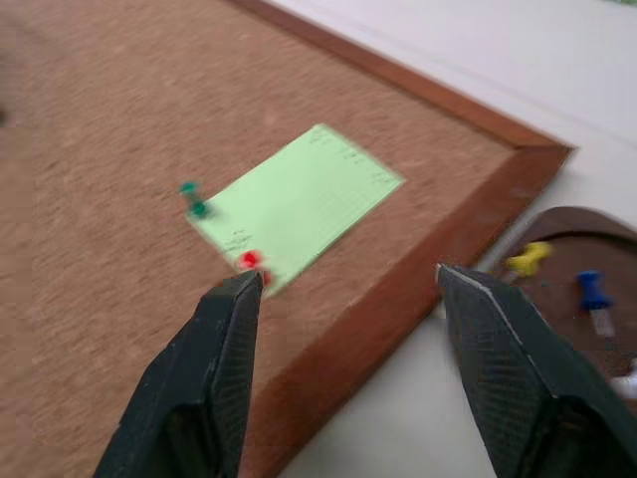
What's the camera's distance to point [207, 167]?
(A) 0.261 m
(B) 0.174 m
(B)
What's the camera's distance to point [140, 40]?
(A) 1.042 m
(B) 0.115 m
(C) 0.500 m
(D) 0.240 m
(D)
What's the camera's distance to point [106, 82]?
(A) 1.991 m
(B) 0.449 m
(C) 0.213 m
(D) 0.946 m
(C)
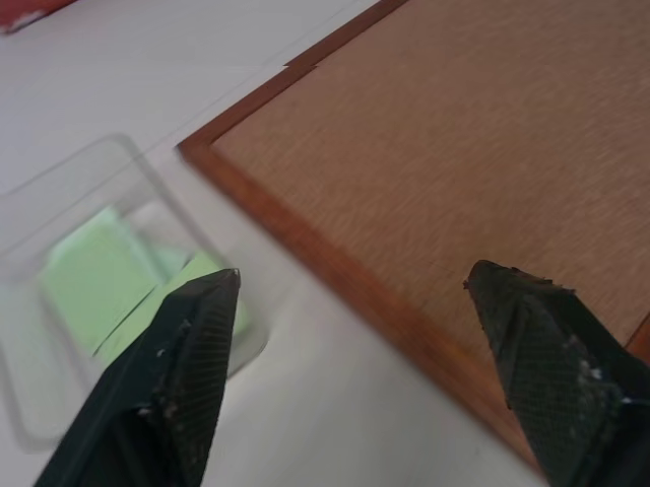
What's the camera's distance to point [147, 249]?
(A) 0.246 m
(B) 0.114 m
(A)
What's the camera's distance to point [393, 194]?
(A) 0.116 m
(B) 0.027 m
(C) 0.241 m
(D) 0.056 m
(C)
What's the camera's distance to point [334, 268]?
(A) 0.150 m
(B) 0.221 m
(B)
